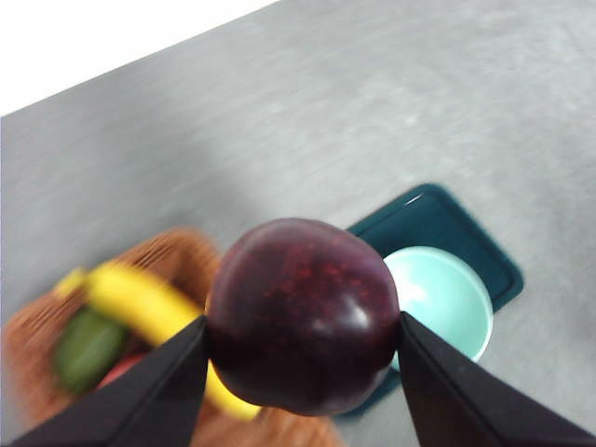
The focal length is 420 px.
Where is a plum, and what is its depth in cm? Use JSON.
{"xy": [303, 309], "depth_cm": 9.7}
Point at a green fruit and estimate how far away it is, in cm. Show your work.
Pixel: (91, 342)
Opposite edges: (60, 340), (111, 366)
Apparent span = √((111 - 60)² + (366 - 340)²) = 57 px
Real span ≈ 4.9 cm
Distance = focal length · real span / apparent span = 420 · 4.9 / 57 = 36.1 cm
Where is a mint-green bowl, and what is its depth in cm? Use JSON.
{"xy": [441, 292], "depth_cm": 43.8}
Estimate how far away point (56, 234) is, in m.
0.464
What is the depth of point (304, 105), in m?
0.564
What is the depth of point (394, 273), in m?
0.444
